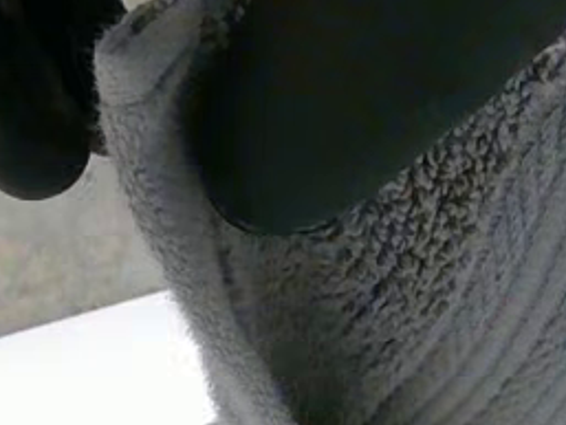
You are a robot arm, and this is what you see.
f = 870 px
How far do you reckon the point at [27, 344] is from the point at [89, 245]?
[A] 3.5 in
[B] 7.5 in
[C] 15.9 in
A
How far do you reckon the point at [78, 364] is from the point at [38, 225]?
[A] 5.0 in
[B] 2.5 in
A
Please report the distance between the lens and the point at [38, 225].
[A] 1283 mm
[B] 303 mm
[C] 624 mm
C
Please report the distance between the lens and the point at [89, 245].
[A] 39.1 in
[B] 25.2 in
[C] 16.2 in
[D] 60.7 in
B
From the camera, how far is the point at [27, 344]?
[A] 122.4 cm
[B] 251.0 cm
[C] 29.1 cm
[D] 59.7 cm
D
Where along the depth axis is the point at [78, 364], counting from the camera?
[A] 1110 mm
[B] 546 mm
B
